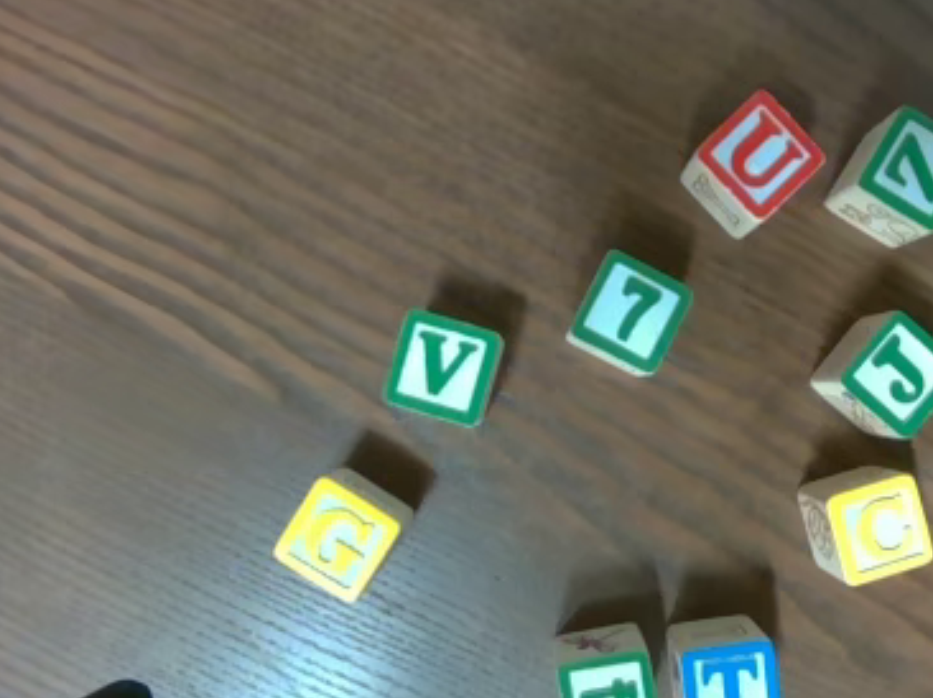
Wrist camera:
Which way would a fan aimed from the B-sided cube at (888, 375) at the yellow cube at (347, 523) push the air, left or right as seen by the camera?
left
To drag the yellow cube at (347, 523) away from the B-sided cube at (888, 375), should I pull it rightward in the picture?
no
